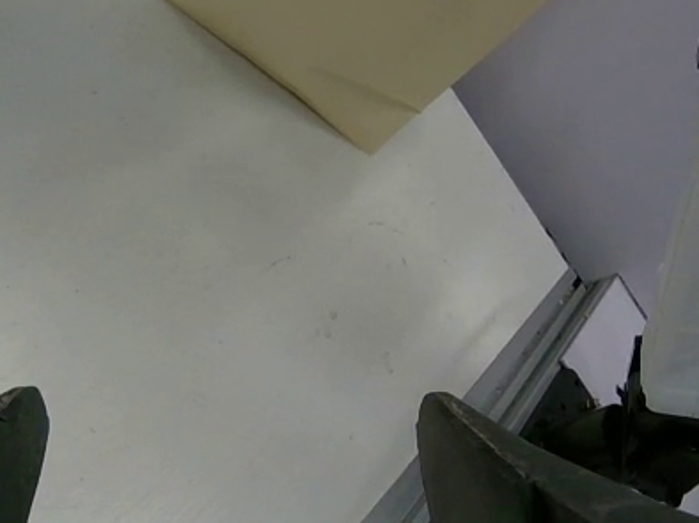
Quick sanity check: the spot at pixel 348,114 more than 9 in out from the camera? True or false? true
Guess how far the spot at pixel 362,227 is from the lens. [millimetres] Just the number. 523
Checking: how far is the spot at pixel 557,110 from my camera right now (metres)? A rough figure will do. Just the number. 0.73
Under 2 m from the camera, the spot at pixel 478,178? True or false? true
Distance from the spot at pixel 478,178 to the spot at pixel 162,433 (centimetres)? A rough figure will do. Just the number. 43
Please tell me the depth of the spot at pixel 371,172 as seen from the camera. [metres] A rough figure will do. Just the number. 0.56
